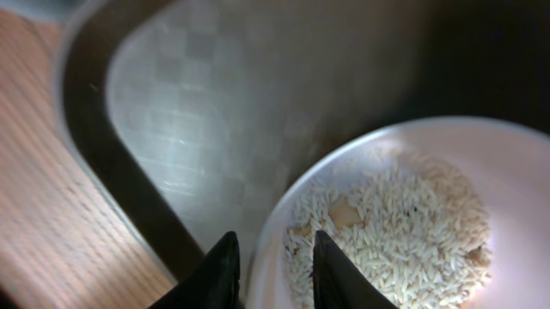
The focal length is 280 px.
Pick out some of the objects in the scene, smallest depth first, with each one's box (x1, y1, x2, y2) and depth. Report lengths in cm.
rice-coated food: [284, 150, 492, 309], 12.0 cm
dark gray tray: [58, 0, 550, 280], 12.8 cm

